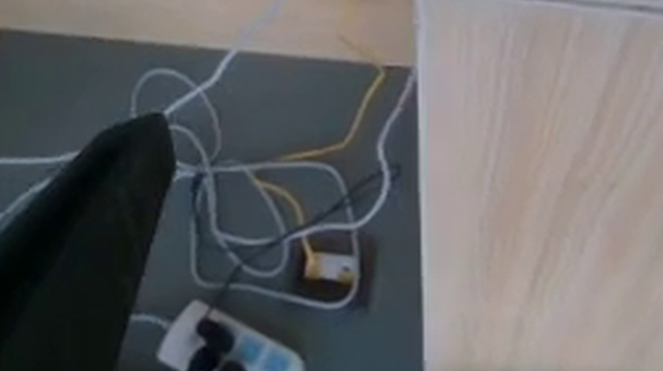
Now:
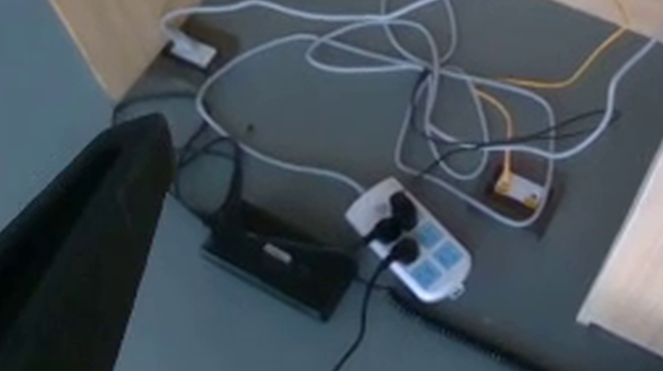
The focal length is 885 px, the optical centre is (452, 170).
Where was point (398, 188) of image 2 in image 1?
[204, 310]
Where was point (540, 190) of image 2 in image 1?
[351, 261]
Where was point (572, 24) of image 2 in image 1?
[332, 79]
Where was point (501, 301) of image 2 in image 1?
out of view
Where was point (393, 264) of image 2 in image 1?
out of view
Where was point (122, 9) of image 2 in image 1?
out of view
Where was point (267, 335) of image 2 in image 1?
out of view
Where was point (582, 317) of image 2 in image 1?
out of view
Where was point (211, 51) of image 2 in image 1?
out of view
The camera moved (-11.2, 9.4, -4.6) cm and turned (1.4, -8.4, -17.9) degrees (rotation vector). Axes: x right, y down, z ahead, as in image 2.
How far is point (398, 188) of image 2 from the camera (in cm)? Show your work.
Same point in image 1: (204, 310)
Lens distortion: small
Without the rotation = (204, 310) rotated by (-1.4, 8.4, 17.9) degrees = (304, 266)
Disparity in x = 304 - 398 = -94 px
Pixels from centre = 304 - 452 = -148 px
Depth = (focal length · move right - pixels from centre · move ahead) / disparity = (885 · (-11.2) - (-148) · (-4.6)) / (-94) = (-9912 - 680.8) / (-94) = -10592.8 / (-94) = 112.7 cm
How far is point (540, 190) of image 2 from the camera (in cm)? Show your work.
Same point in image 1: (351, 261)
Lens distortion: small
Without the rotation = (351, 261) rotated by (-1.4, 8.4, 17.9) degrees = (453, 267)
Disparity in x = 453 - 540 = -87 px
Pixels from centre = 453 - 452 = 1 px
Depth = (focal length · move right - pixels from centre · move ahead) / disparity = (885 · (-11.2) - 1 · (-4.6)) / (-87) = (-9912 - (-4.6)) / (-87) = -9907.4 / (-87) = 113.9 cm
